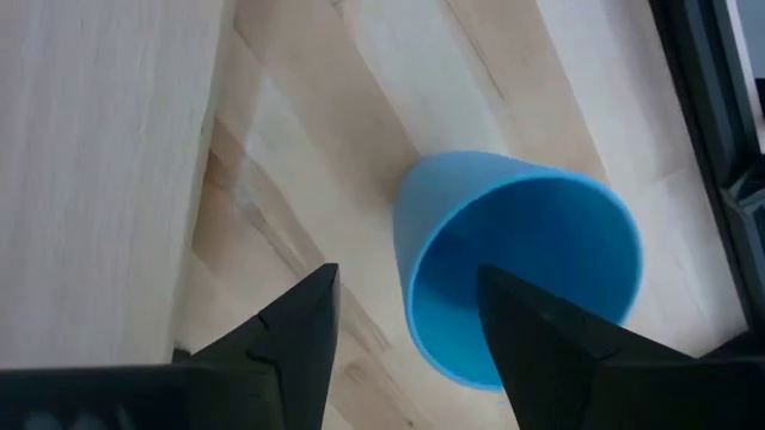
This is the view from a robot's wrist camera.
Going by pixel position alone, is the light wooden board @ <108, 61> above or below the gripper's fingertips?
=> above
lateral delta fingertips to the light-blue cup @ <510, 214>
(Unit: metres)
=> right by 0.056 metres
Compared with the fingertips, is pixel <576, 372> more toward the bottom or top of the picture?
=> bottom
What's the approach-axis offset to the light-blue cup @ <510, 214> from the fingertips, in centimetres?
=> around 9.2 centimetres
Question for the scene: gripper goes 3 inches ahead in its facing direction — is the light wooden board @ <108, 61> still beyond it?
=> no
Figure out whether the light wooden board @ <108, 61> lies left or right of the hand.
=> left
